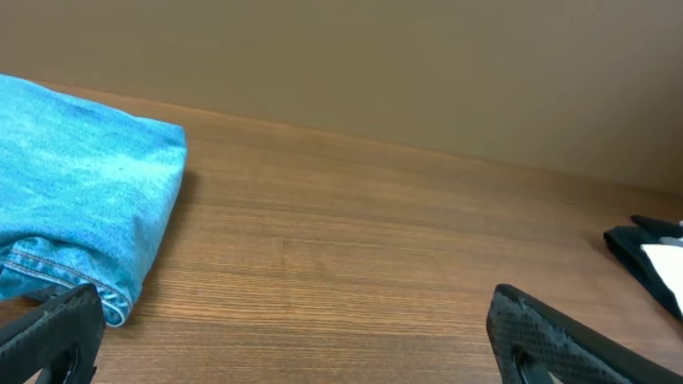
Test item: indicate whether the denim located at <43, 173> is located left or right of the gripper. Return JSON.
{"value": "left"}

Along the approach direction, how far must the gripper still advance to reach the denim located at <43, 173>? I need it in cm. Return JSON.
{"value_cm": 20.4}

